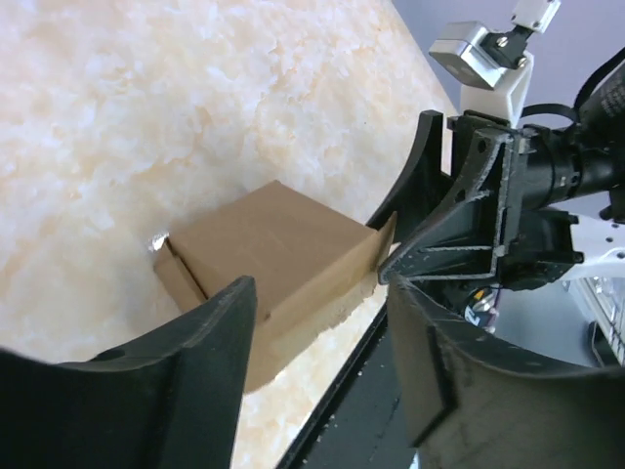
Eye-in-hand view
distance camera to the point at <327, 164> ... 0.439 m
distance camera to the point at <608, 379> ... 0.038 m
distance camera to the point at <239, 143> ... 0.374 m
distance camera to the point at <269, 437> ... 0.326 m
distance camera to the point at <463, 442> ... 0.070 m
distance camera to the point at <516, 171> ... 0.237 m
